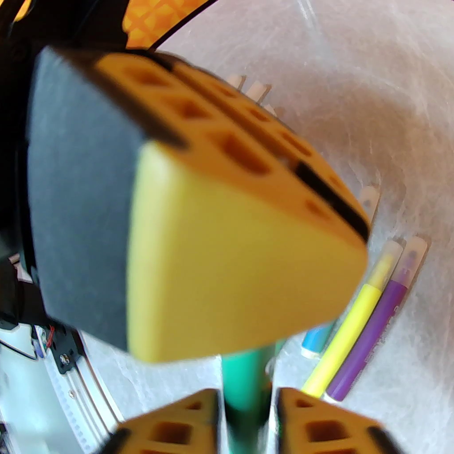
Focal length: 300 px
Question: Would the centre of the photo get closer to the purple pen at column 370, row 339 if the purple pen at column 370, row 339 were nudged slightly rightward?
Answer: No.

Question: Would pushing the translucent pen cap at column 413, row 252 toward the gripper mean moving it rightward in the camera's view?
Answer: No.

Question: Would turning the camera right reduce the error in centring the yellow pen at column 354, row 322?
Answer: Yes.

Question: If the blue pen at column 315, row 339 got shoved away from the translucent pen cap at column 413, row 252, would it move to the right from the camera's view?
Answer: No.

Question: In standard image coordinates, is the x value of the yellow pen at column 354, row 322 less than half the image width?
Answer: No.

